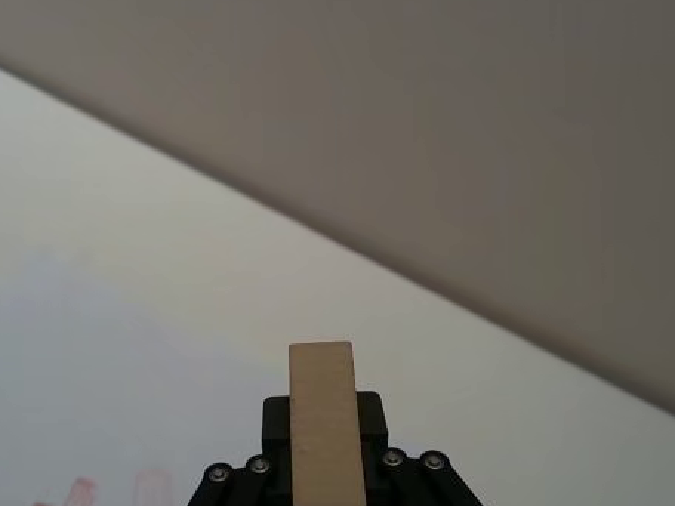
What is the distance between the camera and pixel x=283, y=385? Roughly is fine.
27 cm
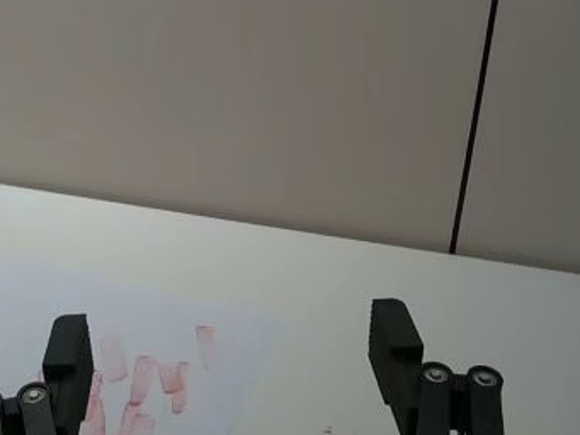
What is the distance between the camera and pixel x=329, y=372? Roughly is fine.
43 cm
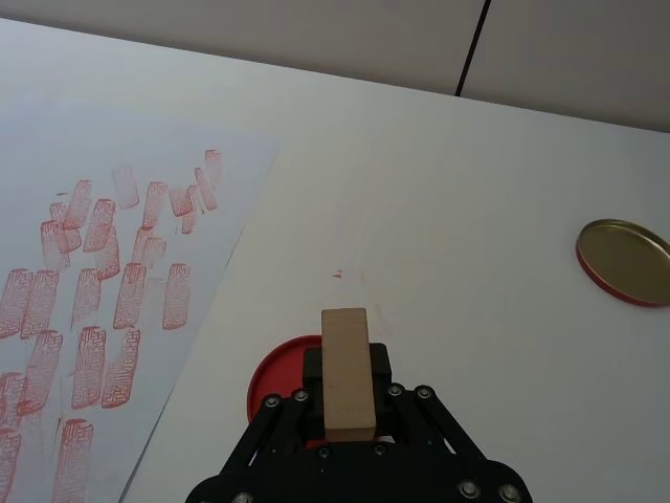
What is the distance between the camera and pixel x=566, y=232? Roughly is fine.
28 cm
